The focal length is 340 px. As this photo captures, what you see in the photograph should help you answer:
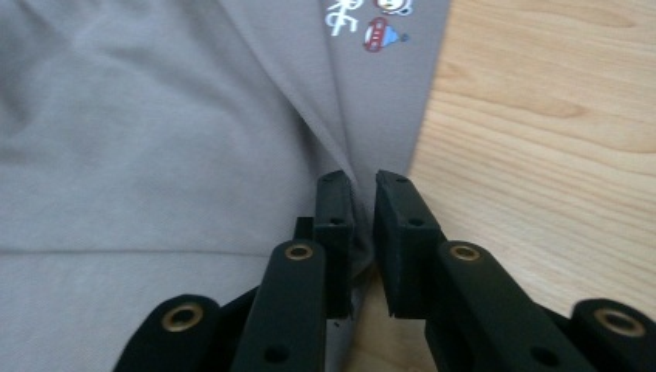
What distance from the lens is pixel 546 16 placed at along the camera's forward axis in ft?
0.501

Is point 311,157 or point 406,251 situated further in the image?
point 311,157

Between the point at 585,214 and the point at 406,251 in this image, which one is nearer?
the point at 406,251

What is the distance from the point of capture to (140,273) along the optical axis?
9.3 centimetres

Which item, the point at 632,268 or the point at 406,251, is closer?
the point at 406,251

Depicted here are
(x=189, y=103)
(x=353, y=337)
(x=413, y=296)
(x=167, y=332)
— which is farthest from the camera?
(x=189, y=103)

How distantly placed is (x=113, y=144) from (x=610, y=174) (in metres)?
0.175

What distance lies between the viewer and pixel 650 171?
0.119 meters

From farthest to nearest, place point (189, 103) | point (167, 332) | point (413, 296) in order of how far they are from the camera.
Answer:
point (189, 103) > point (413, 296) > point (167, 332)

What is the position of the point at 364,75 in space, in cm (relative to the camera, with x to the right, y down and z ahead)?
(1.4, -4.2, 12.8)

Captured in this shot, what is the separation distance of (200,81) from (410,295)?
10.6 centimetres

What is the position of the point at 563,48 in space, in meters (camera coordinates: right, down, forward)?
(0.102, -0.059, 0.144)

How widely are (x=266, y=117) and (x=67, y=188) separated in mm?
69

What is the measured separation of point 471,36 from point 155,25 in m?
0.140

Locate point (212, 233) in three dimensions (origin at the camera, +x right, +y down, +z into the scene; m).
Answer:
(-0.033, 0.014, 0.096)

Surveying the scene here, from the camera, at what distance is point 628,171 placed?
0.119m

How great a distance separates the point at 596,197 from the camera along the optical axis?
4.53 inches

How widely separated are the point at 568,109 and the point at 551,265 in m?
0.065

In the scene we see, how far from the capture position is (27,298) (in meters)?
0.093

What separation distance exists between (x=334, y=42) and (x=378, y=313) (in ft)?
0.346

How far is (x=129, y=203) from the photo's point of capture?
102 mm

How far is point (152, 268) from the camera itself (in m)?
0.093

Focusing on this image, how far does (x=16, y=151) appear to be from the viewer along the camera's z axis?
0.118 metres
